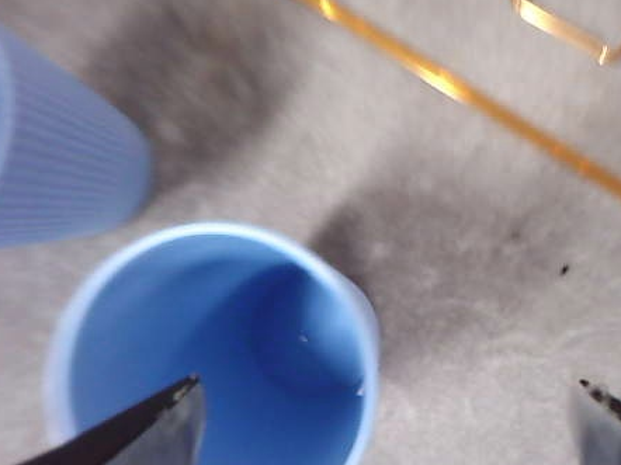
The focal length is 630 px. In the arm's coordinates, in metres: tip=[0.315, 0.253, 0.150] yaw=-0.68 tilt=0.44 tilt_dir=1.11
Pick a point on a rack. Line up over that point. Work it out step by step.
Rack: at (429, 73)
Going straight down, the gripper lands at: (427, 352)
Gap right in the image ≈ 0.000 m
Gap up in the image ≈ 0.116 m
Image right, in the arm's axes = (cos(yaw), sin(yaw)) = (cos(-0.68), sin(-0.68)) = (0.778, -0.629)
Image up, in the arm's axes = (-sin(yaw), cos(yaw)) = (0.629, 0.778)
Move = gap right × image right + gap up × image up = 0.000 × (0.778, -0.629) + 0.116 × (0.629, 0.778) = (0.073, 0.090) m
Target = tip + move = (0.315, 0.253) + (0.073, 0.090) = (0.388, 0.343) m
Distance to move = √(0.073² + 0.090²) = 0.116 m
Already lined up (within 0.02 m)? 0.116 ≥ 0.02, so no
